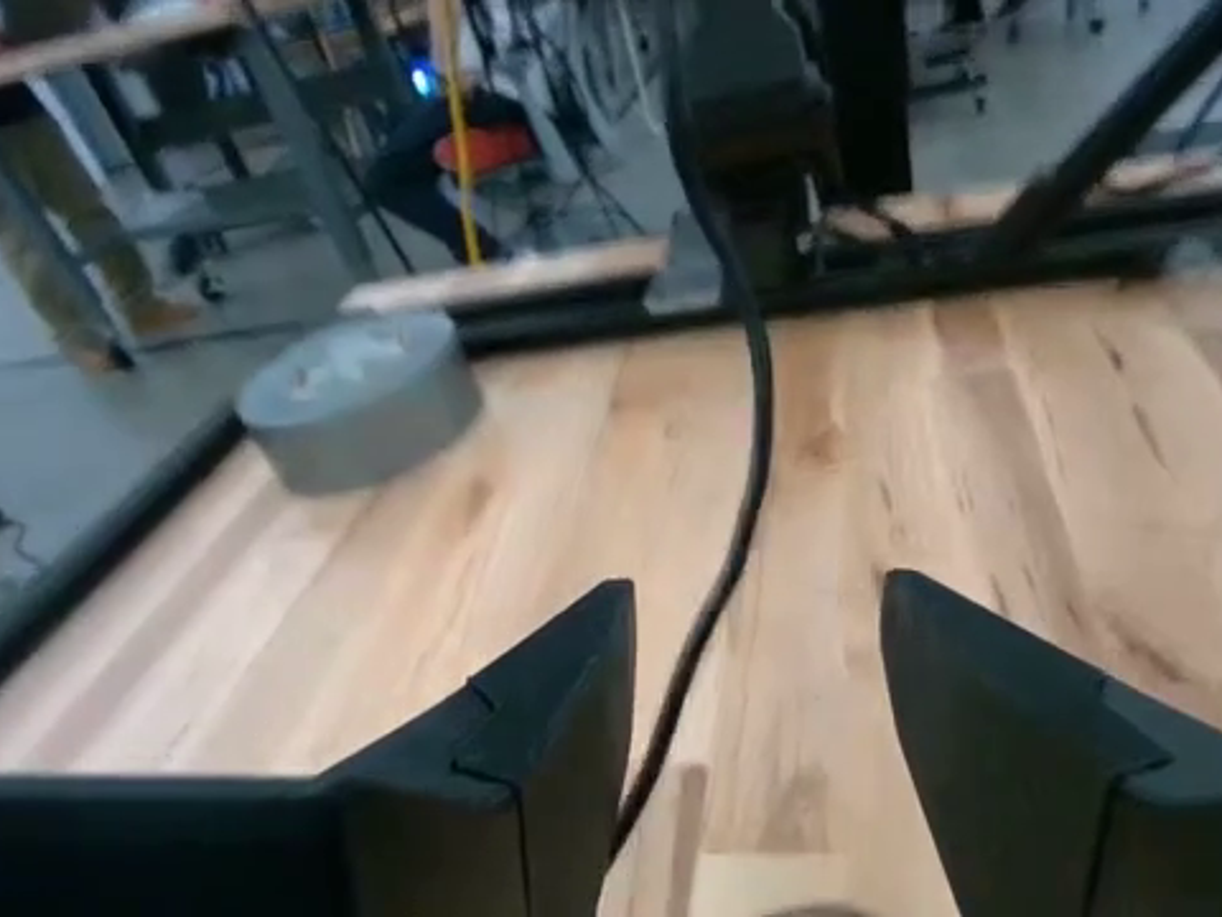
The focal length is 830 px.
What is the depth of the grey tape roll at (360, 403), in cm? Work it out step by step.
Actual span ≈ 12.3 cm
Edges: (263, 450), (459, 352)
Span in the image = √((459 − 263)² + (450 − 352)²) = 219 px
Distance = focal length × actual span ÷ span in the image = 830 × 12.3 ÷ 219 = 46.6 cm
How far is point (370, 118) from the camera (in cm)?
290.3
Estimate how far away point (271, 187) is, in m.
2.882
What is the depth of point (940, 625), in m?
0.088
